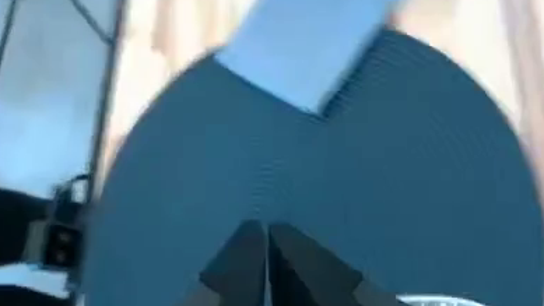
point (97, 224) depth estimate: 44.3 centimeters.
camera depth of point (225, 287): 7.0 centimeters.
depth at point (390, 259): 30.2 centimeters.
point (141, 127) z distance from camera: 45.7 centimeters.
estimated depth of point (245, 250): 8.5 centimeters.
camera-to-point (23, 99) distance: 191.2 centimeters.
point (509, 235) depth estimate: 27.7 centimeters.
